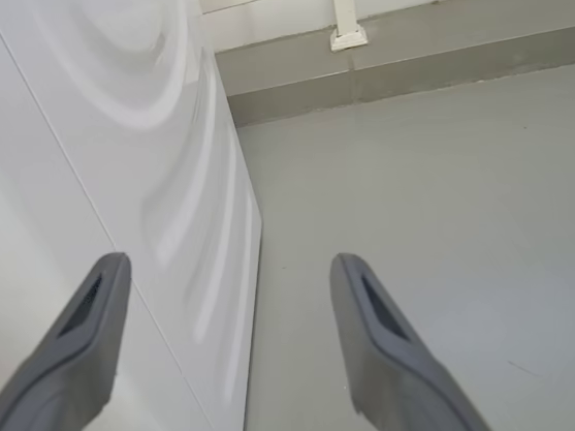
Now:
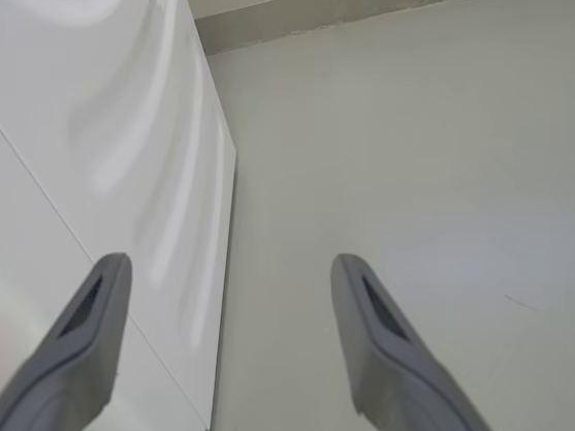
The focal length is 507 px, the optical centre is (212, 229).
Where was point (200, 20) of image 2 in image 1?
[232, 97]
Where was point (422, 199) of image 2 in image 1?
[434, 268]
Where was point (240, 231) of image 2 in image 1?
[266, 292]
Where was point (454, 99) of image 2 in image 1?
[463, 176]
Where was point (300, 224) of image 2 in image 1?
[322, 288]
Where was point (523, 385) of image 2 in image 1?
out of view
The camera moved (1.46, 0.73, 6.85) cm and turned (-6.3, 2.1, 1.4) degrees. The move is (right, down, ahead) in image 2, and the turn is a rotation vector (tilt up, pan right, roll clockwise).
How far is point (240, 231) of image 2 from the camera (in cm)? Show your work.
Match in image 1: (266, 292)
Lens distortion: small
Without the rotation = (266, 292) rotated by (6.3, -2.1, -1.4) degrees = (248, 235)
Parallax in x = 248 − 240 = 8 px, too small to triangulate
Depth ≈ 64.6 cm
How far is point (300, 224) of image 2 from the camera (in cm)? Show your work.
Match in image 1: (322, 288)
Lens distortion: small
Without the rotation = (322, 288) rotated by (6.3, -2.1, -1.4) degrees = (303, 229)
Parallax in y = 229 − 224 = 5 px, too small to triangulate
Depth ≈ 62.6 cm
